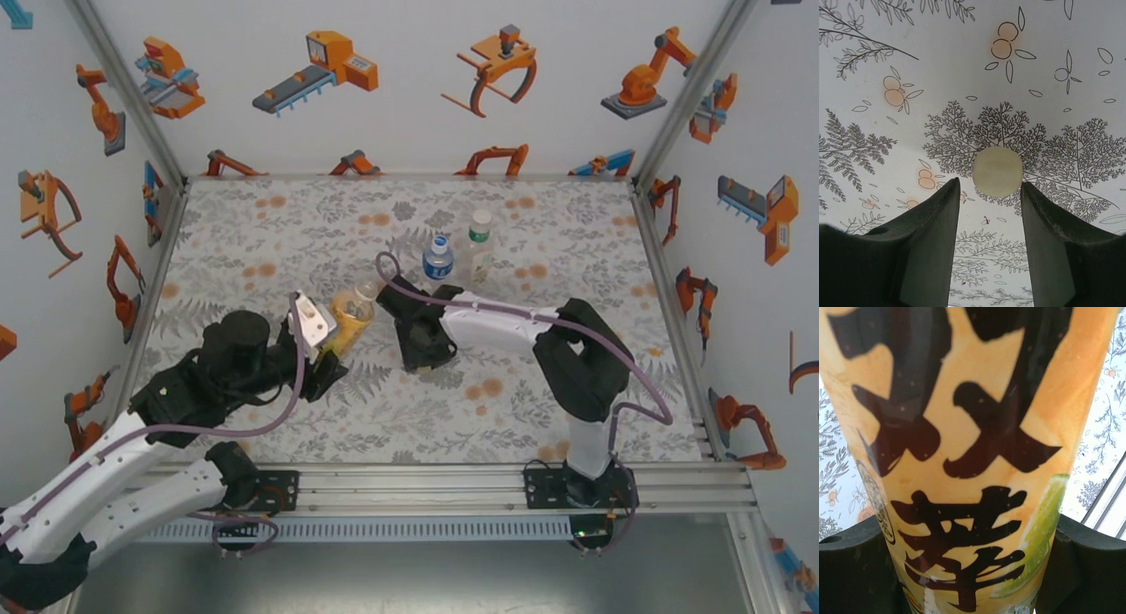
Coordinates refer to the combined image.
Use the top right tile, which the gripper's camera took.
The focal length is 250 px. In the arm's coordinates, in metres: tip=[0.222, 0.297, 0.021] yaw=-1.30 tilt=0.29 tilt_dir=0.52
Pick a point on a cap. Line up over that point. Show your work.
Cap: pixel (998, 172)
Spot straight below the gripper: (990, 184)
Error right in the image ≈ 0.004 m
Error up in the image ≈ 0.012 m
Image right, in the arm's axes = (cos(yaw), sin(yaw)) = (cos(-1.30), sin(-1.30)) = (0.267, -0.964)
Image up, in the arm's axes = (-sin(yaw), cos(yaw)) = (0.964, 0.267)
Move = error right × image right + error up × image up = 0.004 × (0.267, -0.964) + 0.012 × (0.964, 0.267) = (0.013, -0.001) m
New position = tip + move = (0.222, 0.297) + (0.013, -0.001) = (0.235, 0.296) m
Length of the move = √(0.013² + (-0.001)²) = 0.013 m
Lined up before the move (within 0.02 m)? 0.013 < 0.02, so yes
